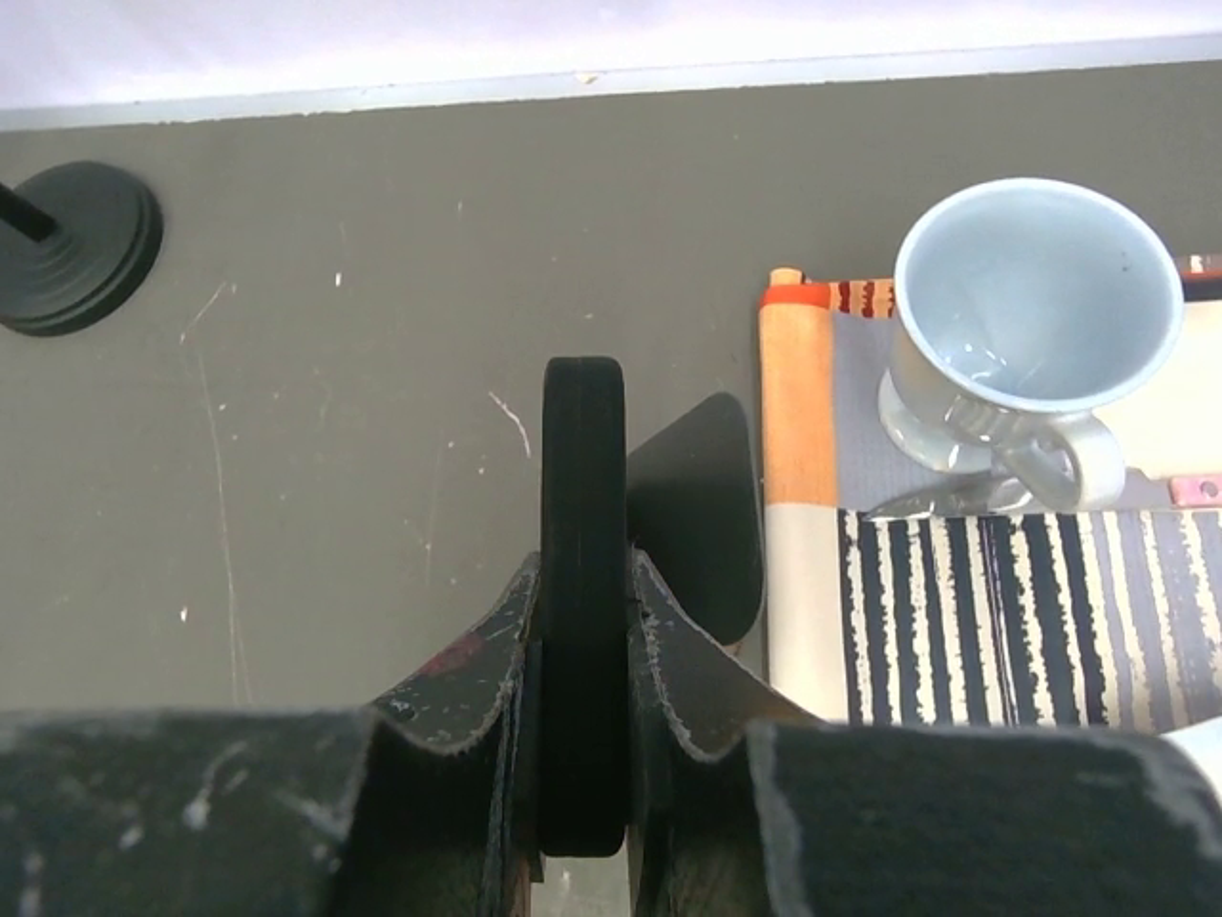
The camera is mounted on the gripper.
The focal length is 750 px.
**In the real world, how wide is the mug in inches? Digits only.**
3

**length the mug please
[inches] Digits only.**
4

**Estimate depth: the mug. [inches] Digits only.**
11

